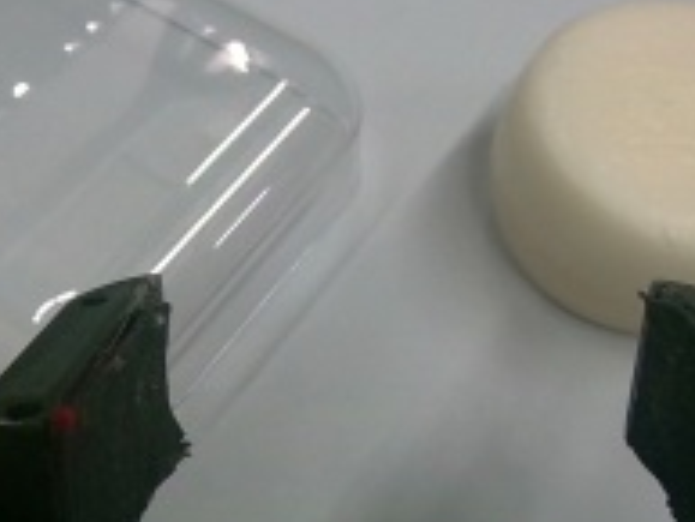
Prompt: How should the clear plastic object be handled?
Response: Grip it lightly to avoid crushing it.

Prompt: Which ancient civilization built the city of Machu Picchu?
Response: The Inca civilization built Machu Picchu.

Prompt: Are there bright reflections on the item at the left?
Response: Yes, its surface shows several bright white reflections.

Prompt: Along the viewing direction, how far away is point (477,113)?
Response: About 0.189m

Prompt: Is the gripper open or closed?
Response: The gripper is open, with a wide gap between its two jaws.

